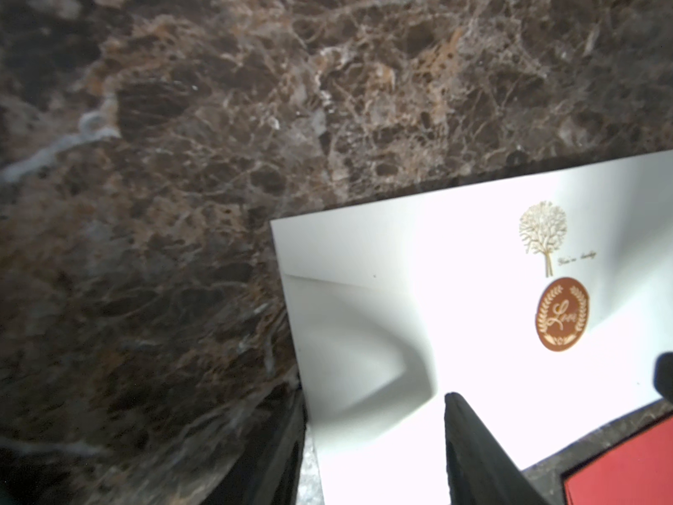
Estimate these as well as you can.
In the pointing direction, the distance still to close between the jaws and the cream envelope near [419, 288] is 23 millimeters.
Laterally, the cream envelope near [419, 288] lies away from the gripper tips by 18 millimeters right.
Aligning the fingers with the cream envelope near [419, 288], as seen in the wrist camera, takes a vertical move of 29 millimeters up.
